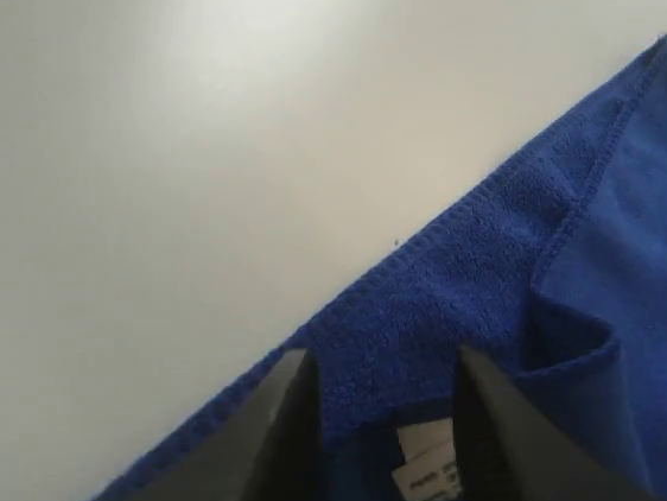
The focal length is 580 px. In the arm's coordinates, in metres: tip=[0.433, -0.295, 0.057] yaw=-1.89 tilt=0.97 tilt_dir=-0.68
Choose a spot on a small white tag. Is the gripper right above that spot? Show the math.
Small white tag: pixel (429, 479)
Spot straight below the gripper: (334, 418)
Error right in the image ≈ 0.023 m
Error up in the image ≈ -0.012 m
Image right, in the arm's axes = (cos(yaw), sin(yaw)) = (cos(-1.89), sin(-1.89)) = (-0.314, -0.949)
Image up, in the arm's axes = (-sin(yaw), cos(yaw)) = (0.949, -0.314)
Move = error right * image right + error up * image up = 0.023 * (-0.314, -0.949) + (-0.012) * (0.949, -0.314) = (-0.019, -0.018) m
New position = tip + move = (0.433, -0.295) + (-0.019, -0.018) = (0.414, -0.313) m
Distance to move = sqrt((-0.019)^2 + (-0.018)^2) = 0.026 m
Lined up (within 0.02 m)? 0.026 >= 0.02, so no
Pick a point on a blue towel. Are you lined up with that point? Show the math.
Blue towel: pixel (597, 265)
Spot straight below the gripper: (334, 418)
Error right in the image ≈ 0.098 m
Error up in the image ≈ 0.063 m
Image right, in the arm's axes = (cos(yaw), sin(yaw)) = (cos(-1.89), sin(-1.89)) = (-0.314, -0.949)
Image up, in the arm's axes = (-sin(yaw), cos(yaw)) = (0.949, -0.314)
Move = error right * image right + error up * image up = 0.098 * (-0.314, -0.949) + 0.063 * (0.949, -0.314) = (0.029, -0.113) m
New position = tip + move = (0.433, -0.295) + (0.029, -0.113) = (0.462, -0.408) m
Distance to move = sqrt(0.029^2 + (-0.113)^2) = 0.117 m
Lined up (within 0.02 m)? 0.117 >= 0.02, so no
